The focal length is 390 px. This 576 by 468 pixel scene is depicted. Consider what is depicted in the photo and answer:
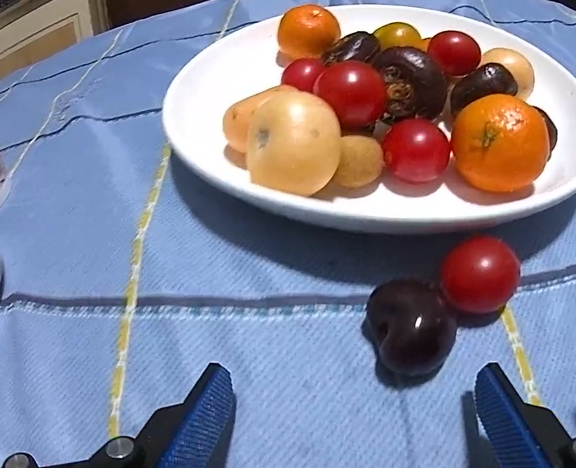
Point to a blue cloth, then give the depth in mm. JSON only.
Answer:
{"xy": [295, 455], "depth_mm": 113}

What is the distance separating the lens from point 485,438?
0.105 metres

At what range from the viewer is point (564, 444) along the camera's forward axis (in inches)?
2.35

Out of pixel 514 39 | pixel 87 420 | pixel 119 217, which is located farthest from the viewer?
pixel 514 39

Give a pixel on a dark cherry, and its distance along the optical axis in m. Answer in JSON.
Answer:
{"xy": [411, 325], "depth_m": 0.114}

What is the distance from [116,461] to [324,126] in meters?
0.125

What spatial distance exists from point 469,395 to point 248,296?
9.3cm

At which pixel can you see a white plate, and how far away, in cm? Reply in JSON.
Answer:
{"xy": [206, 106], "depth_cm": 22.6}

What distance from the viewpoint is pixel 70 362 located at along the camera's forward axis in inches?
5.73

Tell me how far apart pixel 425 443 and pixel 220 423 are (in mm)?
66

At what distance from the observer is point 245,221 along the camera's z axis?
0.181 metres

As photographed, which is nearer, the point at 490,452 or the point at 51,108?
the point at 490,452

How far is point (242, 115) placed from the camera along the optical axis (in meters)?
0.173

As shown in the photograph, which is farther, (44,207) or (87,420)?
(44,207)

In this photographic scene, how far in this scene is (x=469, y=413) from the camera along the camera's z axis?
0.112 meters

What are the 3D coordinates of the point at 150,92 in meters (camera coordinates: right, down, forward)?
(-0.117, -0.117, 0.296)

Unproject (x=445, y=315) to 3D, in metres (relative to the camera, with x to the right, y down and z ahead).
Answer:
(0.050, 0.026, 0.115)

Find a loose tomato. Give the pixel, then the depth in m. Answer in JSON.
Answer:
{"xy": [479, 274], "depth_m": 0.122}

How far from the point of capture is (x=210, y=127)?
0.703 feet

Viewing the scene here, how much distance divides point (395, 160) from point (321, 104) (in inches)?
1.69

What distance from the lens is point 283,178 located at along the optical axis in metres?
0.143
